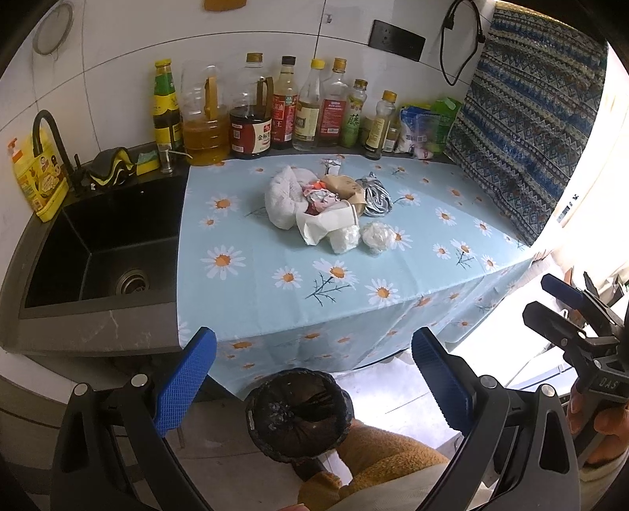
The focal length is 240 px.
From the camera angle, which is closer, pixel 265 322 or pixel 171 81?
pixel 265 322

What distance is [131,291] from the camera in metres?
0.494

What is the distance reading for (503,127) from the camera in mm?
498

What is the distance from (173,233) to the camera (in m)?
0.586

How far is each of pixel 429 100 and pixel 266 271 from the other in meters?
0.743

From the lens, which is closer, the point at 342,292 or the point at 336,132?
the point at 342,292

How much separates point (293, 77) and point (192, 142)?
281 mm

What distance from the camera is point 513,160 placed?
0.514 meters

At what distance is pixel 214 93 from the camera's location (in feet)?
1.270

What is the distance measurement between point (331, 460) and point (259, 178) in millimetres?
1118

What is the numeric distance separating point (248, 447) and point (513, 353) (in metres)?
1.765

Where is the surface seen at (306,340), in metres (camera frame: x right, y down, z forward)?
(-0.013, 0.134, 0.368)

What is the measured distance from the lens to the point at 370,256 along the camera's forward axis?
403mm

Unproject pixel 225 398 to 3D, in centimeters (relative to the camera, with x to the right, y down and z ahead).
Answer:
(-40.1, 64.2, 90.9)

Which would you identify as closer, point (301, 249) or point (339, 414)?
point (301, 249)

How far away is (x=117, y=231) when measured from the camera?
505mm

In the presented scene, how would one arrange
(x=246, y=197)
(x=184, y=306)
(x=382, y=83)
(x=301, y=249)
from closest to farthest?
(x=184, y=306) < (x=301, y=249) < (x=246, y=197) < (x=382, y=83)

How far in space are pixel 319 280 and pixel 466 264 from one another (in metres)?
0.311

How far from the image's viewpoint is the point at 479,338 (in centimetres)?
126.0

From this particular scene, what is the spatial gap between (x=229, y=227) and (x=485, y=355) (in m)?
1.616

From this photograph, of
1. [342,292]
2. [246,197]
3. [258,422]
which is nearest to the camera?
[342,292]

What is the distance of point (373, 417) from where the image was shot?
3.163 ft

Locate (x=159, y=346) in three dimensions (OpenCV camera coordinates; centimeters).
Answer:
(-20.3, 11.7, 25.7)
